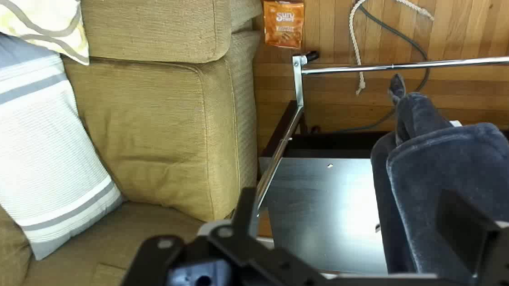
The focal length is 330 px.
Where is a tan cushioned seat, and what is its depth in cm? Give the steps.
Pixel: (175, 31)
Opposite edges: (86, 31), (231, 31)
Apparent size = 231 - 86 = 145 px
Actual size ≈ 36.0 cm
Distance = focal length × actual size / apparent size = 330 × 36.0 / 145 = 81.9 cm
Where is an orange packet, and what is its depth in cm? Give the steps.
Pixel: (286, 23)
Opposite edges: (264, 24), (302, 24)
Apparent size = 302 - 264 = 38 px
Actual size ≈ 13.6 cm
Distance = focal length × actual size / apparent size = 330 × 13.6 / 38 = 118.1 cm
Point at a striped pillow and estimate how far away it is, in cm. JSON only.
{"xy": [52, 184], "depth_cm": 97.2}
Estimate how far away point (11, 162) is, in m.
0.875
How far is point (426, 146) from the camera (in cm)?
35.3
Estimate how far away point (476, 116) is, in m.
1.186
